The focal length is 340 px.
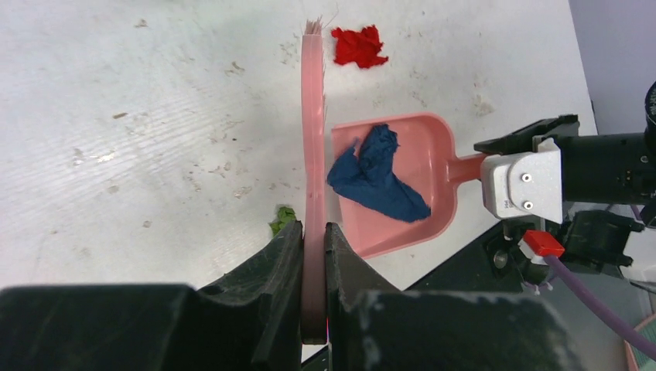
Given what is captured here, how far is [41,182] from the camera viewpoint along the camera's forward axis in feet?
0.988

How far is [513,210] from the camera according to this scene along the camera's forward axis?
23.5 centimetres

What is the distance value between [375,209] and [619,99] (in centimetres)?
58.4

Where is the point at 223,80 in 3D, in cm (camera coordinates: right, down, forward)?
(-11.0, -11.7, 35.8)

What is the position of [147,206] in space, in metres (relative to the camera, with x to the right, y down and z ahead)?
(-0.181, 0.017, 0.337)

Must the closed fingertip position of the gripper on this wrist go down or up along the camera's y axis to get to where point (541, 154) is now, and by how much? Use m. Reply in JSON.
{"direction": "up", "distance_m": 0.040}

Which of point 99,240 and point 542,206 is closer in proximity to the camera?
point 542,206

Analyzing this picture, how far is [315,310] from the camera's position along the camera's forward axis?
0.110 meters

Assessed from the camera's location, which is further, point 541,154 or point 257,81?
point 257,81

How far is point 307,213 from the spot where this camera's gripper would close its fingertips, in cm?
1.5

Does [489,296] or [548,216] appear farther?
[548,216]

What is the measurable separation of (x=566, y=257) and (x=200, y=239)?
47.8 cm

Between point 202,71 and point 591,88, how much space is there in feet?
2.318

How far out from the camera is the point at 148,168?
0.335m

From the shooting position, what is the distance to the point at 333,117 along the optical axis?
0.411 metres

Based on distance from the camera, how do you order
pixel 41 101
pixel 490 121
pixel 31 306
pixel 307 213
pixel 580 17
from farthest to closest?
pixel 580 17, pixel 490 121, pixel 41 101, pixel 307 213, pixel 31 306

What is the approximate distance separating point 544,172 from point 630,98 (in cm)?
56.7

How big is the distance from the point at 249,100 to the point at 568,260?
47.0 centimetres

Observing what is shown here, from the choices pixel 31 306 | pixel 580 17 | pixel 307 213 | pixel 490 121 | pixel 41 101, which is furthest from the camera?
pixel 580 17

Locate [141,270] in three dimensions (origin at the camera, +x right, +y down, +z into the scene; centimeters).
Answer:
(-18.8, 8.3, 33.9)

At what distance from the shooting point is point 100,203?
0.321m

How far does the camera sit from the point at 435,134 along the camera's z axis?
1.181ft

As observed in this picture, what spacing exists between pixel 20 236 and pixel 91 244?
0.055m

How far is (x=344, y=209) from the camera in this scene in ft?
1.162

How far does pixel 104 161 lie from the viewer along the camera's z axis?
32.0 cm

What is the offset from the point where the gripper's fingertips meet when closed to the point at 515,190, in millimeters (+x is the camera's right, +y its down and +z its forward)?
(135, -16, 79)

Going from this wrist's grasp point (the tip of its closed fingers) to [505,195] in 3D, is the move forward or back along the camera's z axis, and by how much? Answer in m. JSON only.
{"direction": "forward", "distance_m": 0.084}
